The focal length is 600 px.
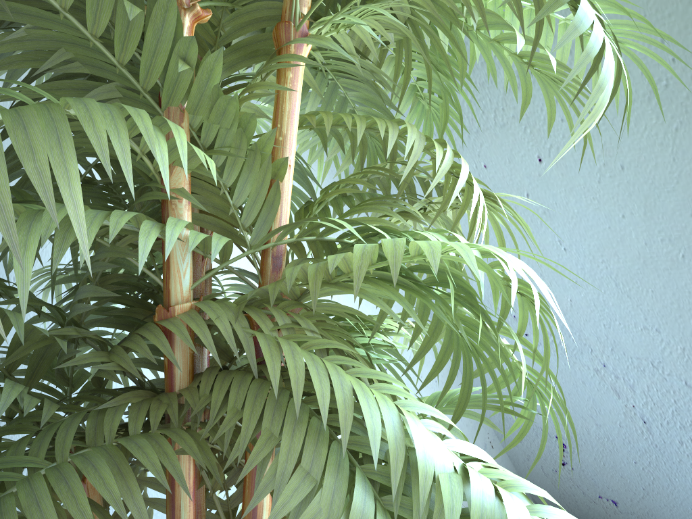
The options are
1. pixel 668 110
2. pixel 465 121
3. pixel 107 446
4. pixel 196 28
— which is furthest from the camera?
pixel 465 121

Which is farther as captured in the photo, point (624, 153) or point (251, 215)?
point (624, 153)

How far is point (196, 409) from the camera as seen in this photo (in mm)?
452

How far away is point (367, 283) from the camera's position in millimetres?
508

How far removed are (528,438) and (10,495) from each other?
2087 millimetres

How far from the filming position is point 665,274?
135 cm

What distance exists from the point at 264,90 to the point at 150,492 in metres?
1.30

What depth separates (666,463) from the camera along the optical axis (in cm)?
174

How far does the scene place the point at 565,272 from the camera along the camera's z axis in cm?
156

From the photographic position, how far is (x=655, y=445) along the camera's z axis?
1725mm

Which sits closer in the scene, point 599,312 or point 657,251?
point 657,251

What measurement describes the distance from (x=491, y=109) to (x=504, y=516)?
3.87 feet

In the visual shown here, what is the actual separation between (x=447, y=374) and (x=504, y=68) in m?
1.64

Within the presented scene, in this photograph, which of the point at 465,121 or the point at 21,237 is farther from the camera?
the point at 465,121

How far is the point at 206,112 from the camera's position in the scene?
494mm

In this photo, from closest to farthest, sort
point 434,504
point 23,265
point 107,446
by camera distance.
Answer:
point 23,265, point 434,504, point 107,446

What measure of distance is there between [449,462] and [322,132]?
0.42 meters

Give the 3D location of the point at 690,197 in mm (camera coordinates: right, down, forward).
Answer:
(690, -124, 1199)

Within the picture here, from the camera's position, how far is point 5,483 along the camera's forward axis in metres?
0.40

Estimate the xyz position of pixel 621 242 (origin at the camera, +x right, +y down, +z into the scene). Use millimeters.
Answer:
(634, -40, 1380)

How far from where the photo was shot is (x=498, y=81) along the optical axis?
4.41ft

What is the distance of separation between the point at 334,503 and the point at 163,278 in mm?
238

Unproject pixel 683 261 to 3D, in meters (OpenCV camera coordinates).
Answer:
(0.73, 0.00, 1.30)
